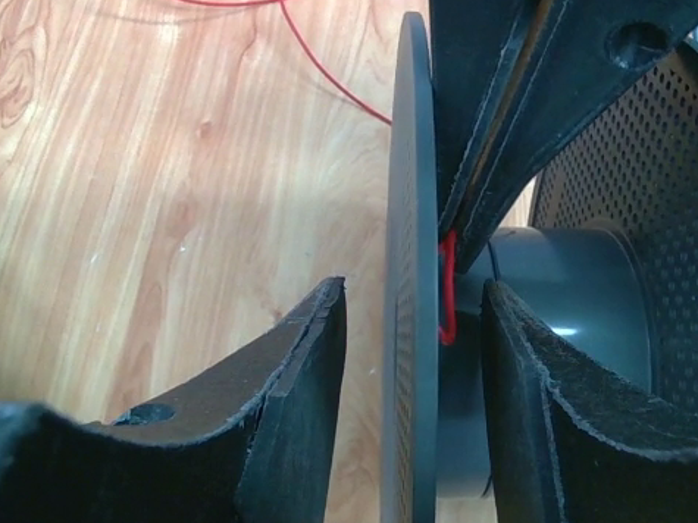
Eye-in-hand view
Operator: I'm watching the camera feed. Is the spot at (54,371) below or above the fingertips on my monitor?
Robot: below
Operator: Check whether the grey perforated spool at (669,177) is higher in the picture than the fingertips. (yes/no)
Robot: yes
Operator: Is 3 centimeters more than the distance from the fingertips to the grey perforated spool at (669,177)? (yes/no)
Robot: no
